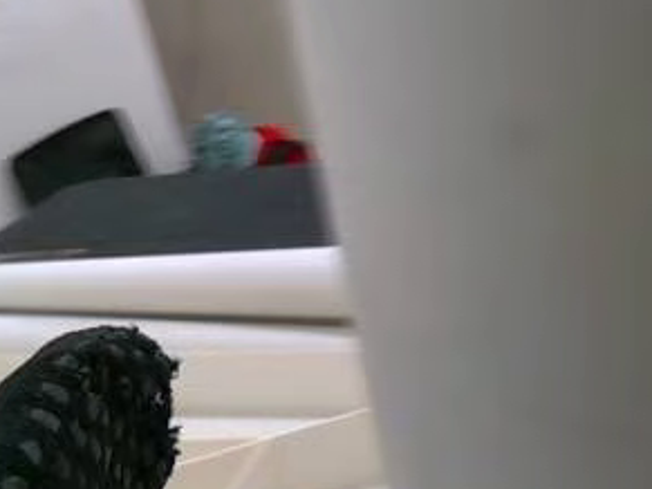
Operator: What's the z-distance of the spot at pixel (581, 328) from the camera?
Robot: approximately 45 millimetres
Operator: Relative to the camera, is the spot at pixel (496, 41) farther off than the spot at pixel (50, 474)?
Robot: no
Operator: If I'm looking through this camera, how far away is the spot at pixel (648, 191)?
Robot: approximately 40 millimetres
Operator: How much distance separates the camera from the spot at pixel (476, 268)?
Robot: approximately 45 millimetres
Operator: What's the distance from my viewpoint to the spot at pixel (509, 400)?
Robot: approximately 48 millimetres
Operator: Check whether the distance from the camera to the spot at pixel (496, 211) is below 20 millimetres.
Robot: no
